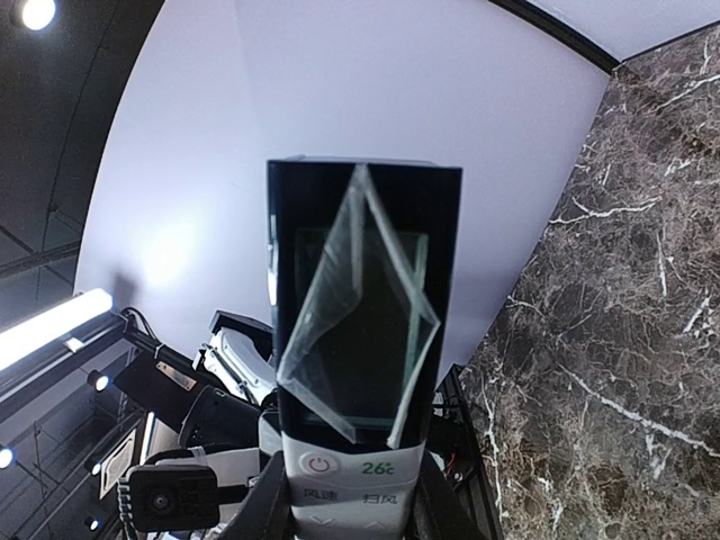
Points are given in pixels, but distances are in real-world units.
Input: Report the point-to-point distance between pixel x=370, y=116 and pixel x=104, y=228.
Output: roughly 659 millimeters
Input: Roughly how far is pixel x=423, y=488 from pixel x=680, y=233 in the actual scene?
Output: roughly 414 millimeters
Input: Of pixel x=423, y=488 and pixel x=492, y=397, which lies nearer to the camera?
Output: pixel x=423, y=488
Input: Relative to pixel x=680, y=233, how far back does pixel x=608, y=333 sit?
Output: roughly 65 millimeters
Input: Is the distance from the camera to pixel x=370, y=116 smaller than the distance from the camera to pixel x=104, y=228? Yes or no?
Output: yes
